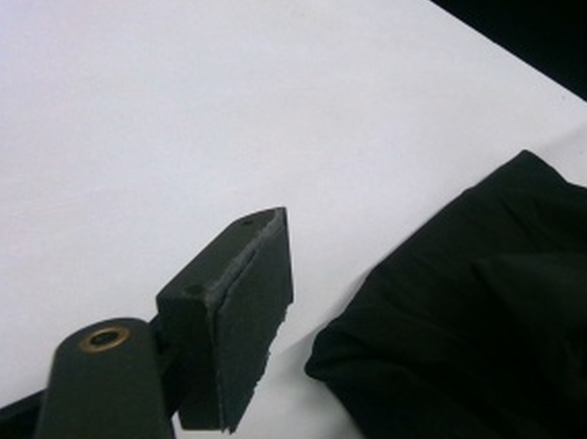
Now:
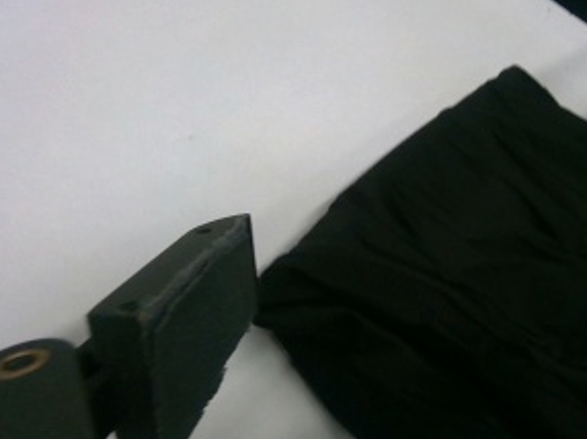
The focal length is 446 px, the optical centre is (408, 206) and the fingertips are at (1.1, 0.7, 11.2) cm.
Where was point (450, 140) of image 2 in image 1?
[464, 213]
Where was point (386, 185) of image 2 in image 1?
[410, 256]
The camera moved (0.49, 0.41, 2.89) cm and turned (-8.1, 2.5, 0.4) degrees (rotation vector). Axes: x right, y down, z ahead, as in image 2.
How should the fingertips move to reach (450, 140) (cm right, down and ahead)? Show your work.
In image 1: (464, 213)
Lens distortion: small
With the camera's turn undone = (464, 213) rotated by (8.1, -2.5, -0.4) degrees = (444, 149)
Disparity in y = 149 − 140 = 9 px, too small to triangulate
Depth ≈ 20.4 cm
Right of the camera = (x − centre x) × depth ÷ focal length = (450 − 408) × 20.4 ÷ 446 = 1.9 cm
Down from the camera = (y − centre y) × depth ÷ focal length = (140 − 206) × 20.4 ÷ 446 = -3.0 cm
Offset = (right, down, depth) − fingertips = (1.9, -3.0, 20.4) − (1.1, 0.7, 11.2) = (0.8, -3.7, 9.2) cm
Between the fingers? no
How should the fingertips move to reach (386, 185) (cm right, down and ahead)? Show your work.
In image 1: (410, 256)
Lens distortion: small
With the camera's turn undone = (410, 256) rotated by (8.1, -2.5, -0.4) degrees = (391, 193)
Disparity in y = 193 − 185 = 8 px, too small to triangulate
Depth ≈ 16.9 cm
Right of the camera = (x − centre x) × depth ÷ focal length = (386 − 408) × 16.9 ÷ 446 = -0.8 cm
Down from the camera = (y − centre y) × depth ÷ focal length = (185 − 206) × 16.9 ÷ 446 = -0.8 cm
Offset = (right, down, depth) − fingertips = (-0.8, -0.8, 16.9) − (1.1, 0.7, 11.2) = (-1.9, -1.5, 5.7) cm
Between the fingers? no
